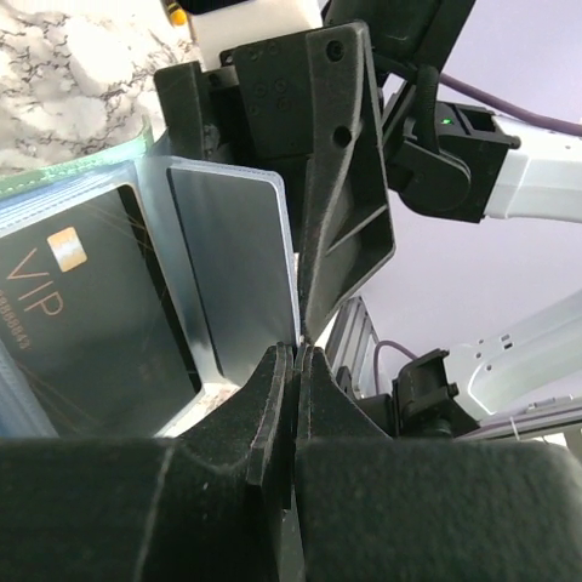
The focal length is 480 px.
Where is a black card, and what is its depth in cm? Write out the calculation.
Location: (68, 287)
Opposite edges: (16, 361), (169, 296)
Apparent span = √((169 − 16)² + (361 − 296)²) = 166 px
Real span ≈ 5.2 cm
Depth = focal length × real span ÷ apparent span = 480 × 5.2 ÷ 166 = 15.0 cm
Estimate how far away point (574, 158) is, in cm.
29.9
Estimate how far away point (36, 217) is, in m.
0.129
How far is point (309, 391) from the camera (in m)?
0.102
